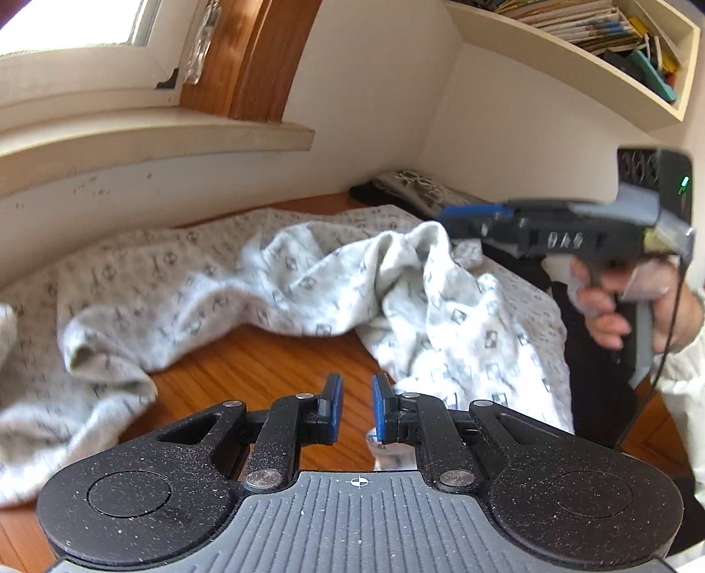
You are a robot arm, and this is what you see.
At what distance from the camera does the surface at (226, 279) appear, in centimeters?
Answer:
Maybe 21.7 centimeters.
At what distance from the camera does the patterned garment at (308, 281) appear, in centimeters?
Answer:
Maybe 23.7 centimeters.
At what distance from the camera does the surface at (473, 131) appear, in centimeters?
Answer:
Maybe 73.4 centimeters.
